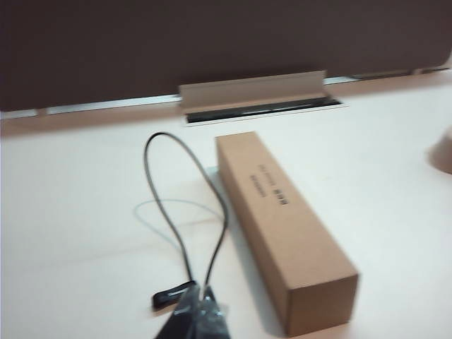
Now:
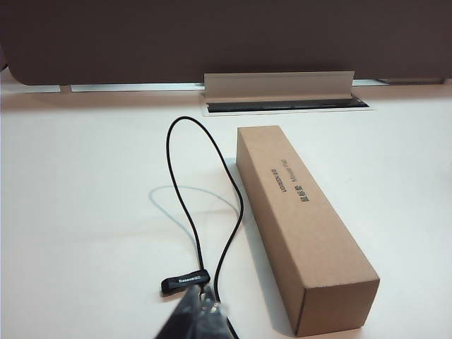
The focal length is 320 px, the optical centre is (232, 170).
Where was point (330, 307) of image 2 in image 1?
[315, 305]
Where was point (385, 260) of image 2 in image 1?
[367, 253]
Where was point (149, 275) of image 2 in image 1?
[138, 292]
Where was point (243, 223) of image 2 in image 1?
[228, 231]
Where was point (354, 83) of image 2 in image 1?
[326, 82]
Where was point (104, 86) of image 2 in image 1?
[80, 105]
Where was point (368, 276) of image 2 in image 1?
[349, 272]
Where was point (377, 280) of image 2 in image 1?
[358, 274]
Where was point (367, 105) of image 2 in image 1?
[340, 102]
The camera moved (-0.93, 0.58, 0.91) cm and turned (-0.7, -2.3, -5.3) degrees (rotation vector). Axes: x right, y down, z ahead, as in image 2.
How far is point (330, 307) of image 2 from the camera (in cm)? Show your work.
In image 1: (315, 305)
Lens distortion: small
With the camera's turn undone = (315, 305) rotated by (0.7, 2.3, 5.3) degrees = (316, 310)
Parallax in x = 316 - 330 = -14 px
Pixels from centre = 316 - 232 = 84 px
Depth = (focal length × move right - pixels from centre × move ahead) / parallax = (320 × (-0.93) - 84 × 0.91) / (-14) = (-297.6 - 76.44) / (-14) = -374.04 / (-14) = 26.7 cm
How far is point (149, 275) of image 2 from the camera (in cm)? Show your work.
In image 1: (138, 292)
Lens distortion: small
With the camera's turn undone = (138, 292) rotated by (0.7, 2.3, 5.3) degrees = (142, 278)
Parallax in x = 142 - 149 = -7 px, too small to triangulate
Depth ≈ 33.4 cm
